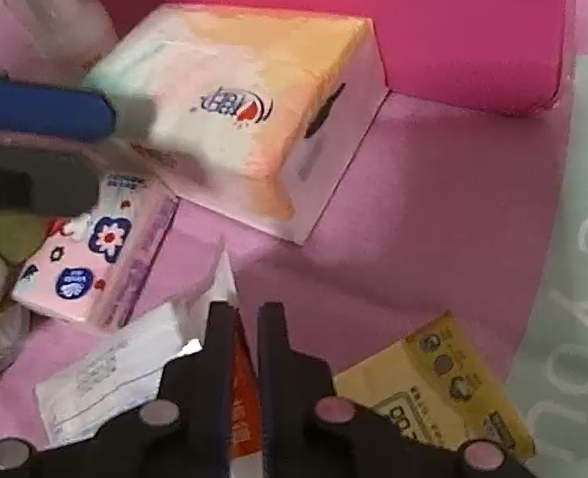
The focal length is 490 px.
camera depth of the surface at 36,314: 21.4cm
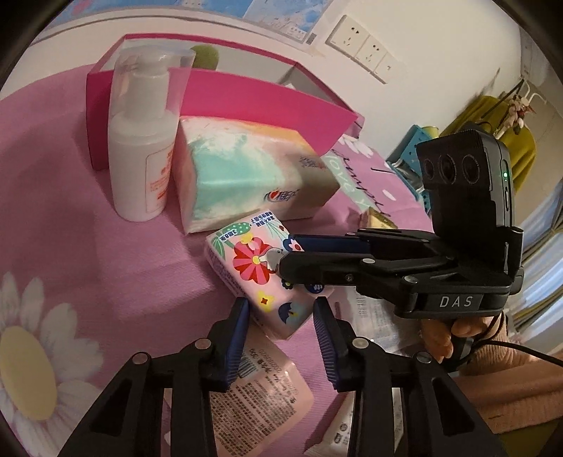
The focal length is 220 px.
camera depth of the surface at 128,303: 10.2cm
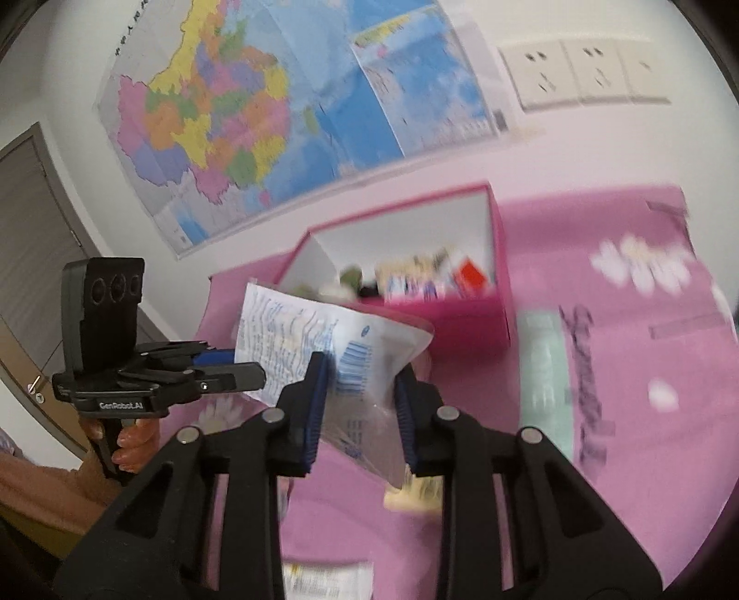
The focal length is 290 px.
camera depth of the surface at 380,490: 19.5cm
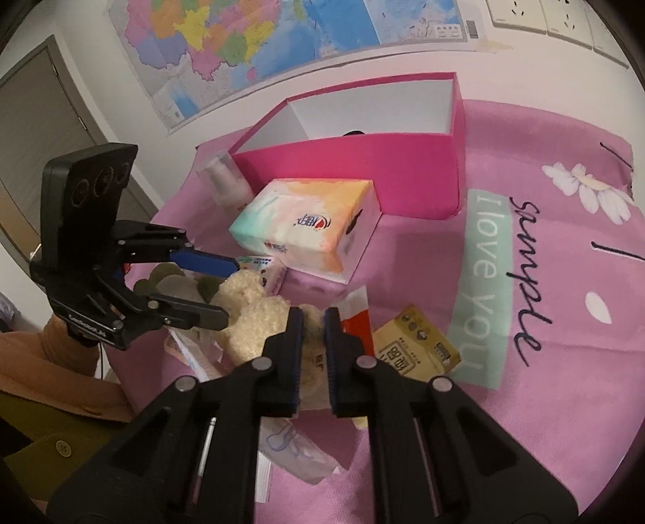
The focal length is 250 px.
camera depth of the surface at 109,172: 12.2cm
